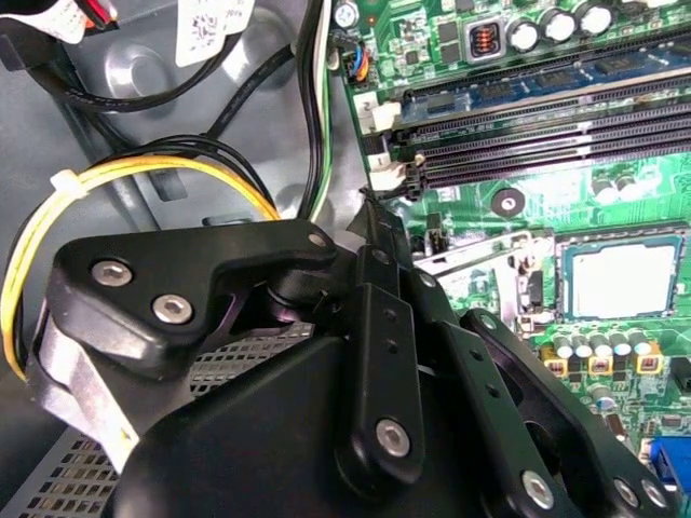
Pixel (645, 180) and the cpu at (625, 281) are 0.04 meters apart.
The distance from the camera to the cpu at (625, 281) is 0.16 meters.
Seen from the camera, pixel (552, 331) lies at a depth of 0.19 meters.
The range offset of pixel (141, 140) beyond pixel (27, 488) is 0.06 meters.
